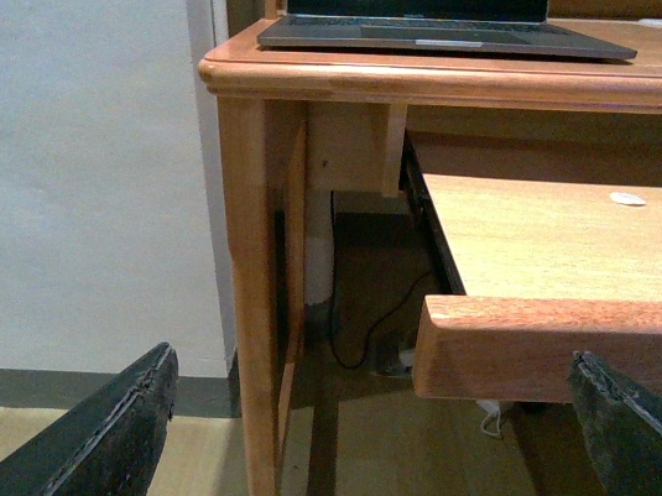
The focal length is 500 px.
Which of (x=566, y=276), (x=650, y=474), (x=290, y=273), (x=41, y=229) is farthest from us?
(x=290, y=273)

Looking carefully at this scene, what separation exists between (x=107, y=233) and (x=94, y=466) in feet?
2.453

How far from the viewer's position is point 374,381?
1.072m

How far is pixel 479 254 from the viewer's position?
279mm

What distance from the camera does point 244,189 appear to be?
407mm

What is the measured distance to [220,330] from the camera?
2.818ft

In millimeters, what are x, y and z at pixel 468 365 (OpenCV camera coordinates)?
(57, 49, 203)

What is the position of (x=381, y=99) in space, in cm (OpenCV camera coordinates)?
(3.5, -10.4, 34.9)

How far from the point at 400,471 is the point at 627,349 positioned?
77.5 cm

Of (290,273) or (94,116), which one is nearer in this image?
(94,116)

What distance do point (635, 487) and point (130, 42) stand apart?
2.239 ft

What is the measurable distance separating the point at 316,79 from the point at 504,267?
0.181 metres

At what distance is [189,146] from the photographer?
0.684 metres

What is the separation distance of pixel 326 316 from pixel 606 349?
97.4cm

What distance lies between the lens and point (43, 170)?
0.696 m

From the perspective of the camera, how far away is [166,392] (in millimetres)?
93

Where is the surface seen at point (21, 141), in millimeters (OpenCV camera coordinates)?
(-425, -146, 674)

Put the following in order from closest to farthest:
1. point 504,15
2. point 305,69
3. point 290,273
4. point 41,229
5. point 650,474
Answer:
point 650,474, point 305,69, point 504,15, point 41,229, point 290,273

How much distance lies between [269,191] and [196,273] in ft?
1.356

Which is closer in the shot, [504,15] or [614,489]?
[614,489]

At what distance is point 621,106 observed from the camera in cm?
35.1

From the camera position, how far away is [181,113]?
66.2 cm

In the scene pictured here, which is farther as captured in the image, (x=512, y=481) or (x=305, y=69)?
(x=512, y=481)
